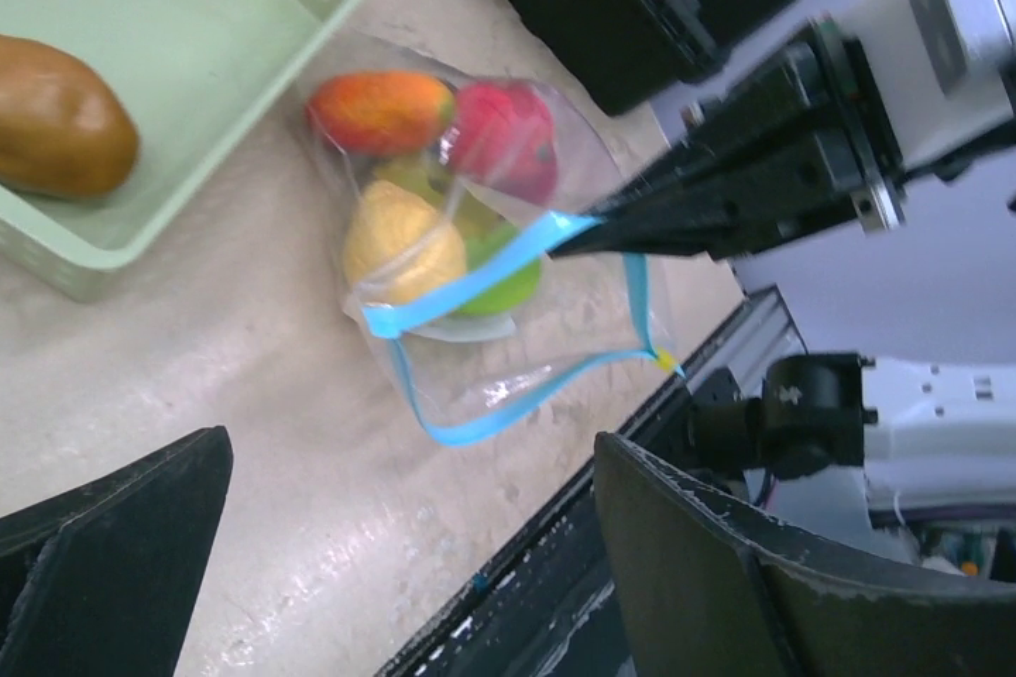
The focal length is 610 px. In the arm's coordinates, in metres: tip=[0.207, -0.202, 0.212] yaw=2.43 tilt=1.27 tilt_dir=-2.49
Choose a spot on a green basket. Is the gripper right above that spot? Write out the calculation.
Green basket: at (196, 59)
Where the gripper would land: (195, 509)
Error right in the picture ≈ -0.041 m
Error up in the picture ≈ 0.262 m
Picture right, in the arm's axes = (cos(yaw), sin(yaw)) = (cos(2.43), sin(2.43)) = (-0.757, 0.653)
Picture up, in the arm's axes = (-sin(yaw), cos(yaw)) = (-0.653, -0.757)
Move = error right × picture right + error up × picture up = -0.041 × (-0.757, 0.653) + 0.262 × (-0.653, -0.757) = (-0.140, -0.225) m
New position = tip + move = (0.207, -0.202) + (-0.140, -0.225) = (0.067, -0.427) m
Length of the move = √((-0.140)² + (-0.225)²) = 0.265 m
Lined up (within 0.02 m)? 0.265 ≥ 0.02, so no
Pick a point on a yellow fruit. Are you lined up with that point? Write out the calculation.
Yellow fruit: at (384, 233)
Where the gripper would land: (195, 509)
Error right in the picture ≈ 0.062 m
Error up in the picture ≈ 0.144 m
Picture right, in the arm's axes = (cos(yaw), sin(yaw)) = (cos(2.43), sin(2.43)) = (-0.757, 0.653)
Picture up, in the arm's axes = (-sin(yaw), cos(yaw)) = (-0.653, -0.757)
Move = error right × picture right + error up × picture up = 0.062 × (-0.757, 0.653) + 0.144 × (-0.653, -0.757) = (-0.141, -0.069) m
New position = tip + move = (0.207, -0.202) + (-0.141, -0.069) = (0.066, -0.271) m
Length of the move = √((-0.141)² + (-0.069)²) = 0.157 m
Lined up (within 0.02 m)? 0.157 ≥ 0.02, so no
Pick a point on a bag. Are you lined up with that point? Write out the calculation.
Bag: at (467, 162)
Where the gripper would land: (195, 509)
Error right in the picture ≈ 0.090 m
Error up in the picture ≈ 0.179 m
Picture right, in the arm's axes = (cos(yaw), sin(yaw)) = (cos(2.43), sin(2.43)) = (-0.757, 0.653)
Picture up, in the arm's axes = (-sin(yaw), cos(yaw)) = (-0.653, -0.757)
Move = error right × picture right + error up × picture up = 0.090 × (-0.757, 0.653) + 0.179 × (-0.653, -0.757) = (-0.185, -0.077) m
New position = tip + move = (0.207, -0.202) + (-0.185, -0.077) = (0.022, -0.279) m
Length of the move = √((-0.185)² + (-0.077)²) = 0.200 m
Lined up (within 0.02 m)? 0.200 ≥ 0.02, so no
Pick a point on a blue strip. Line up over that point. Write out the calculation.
Blue strip: at (558, 226)
Where the gripper would land: (195, 509)
Error right in the picture ≈ 0.092 m
Error up in the picture ≈ 0.109 m
Picture right, in the arm's axes = (cos(yaw), sin(yaw)) = (cos(2.43), sin(2.43)) = (-0.757, 0.653)
Picture up, in the arm's axes = (-sin(yaw), cos(yaw)) = (-0.653, -0.757)
Move = error right × picture right + error up × picture up = 0.092 × (-0.757, 0.653) + 0.109 × (-0.653, -0.757) = (-0.141, -0.022) m
New position = tip + move = (0.207, -0.202) + (-0.141, -0.022) = (0.066, -0.224) m
Length of the move = √((-0.141)² + (-0.022)²) = 0.143 m
Lined up before moving (within 0.02 m)? 0.143 ≥ 0.02, so no
